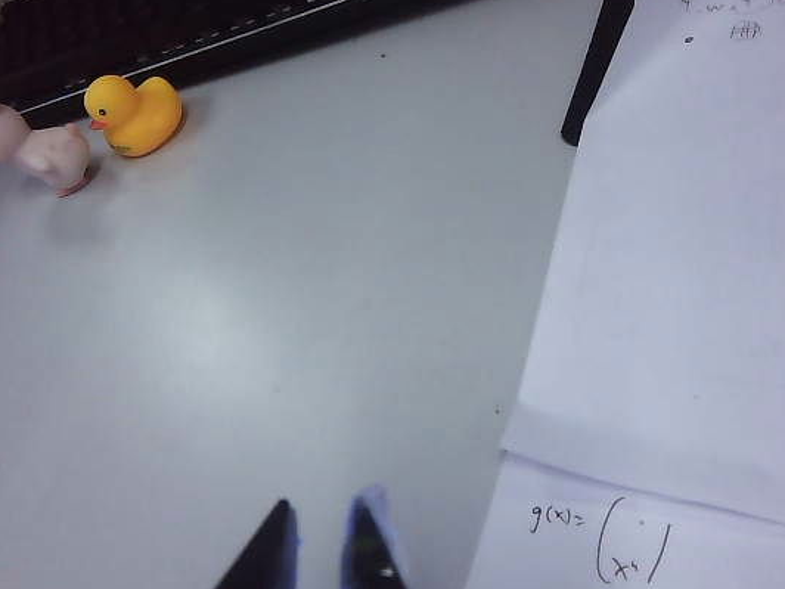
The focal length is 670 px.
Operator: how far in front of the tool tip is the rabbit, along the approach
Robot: Still 26.8 cm.
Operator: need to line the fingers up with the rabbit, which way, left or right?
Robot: The rabbit? left.
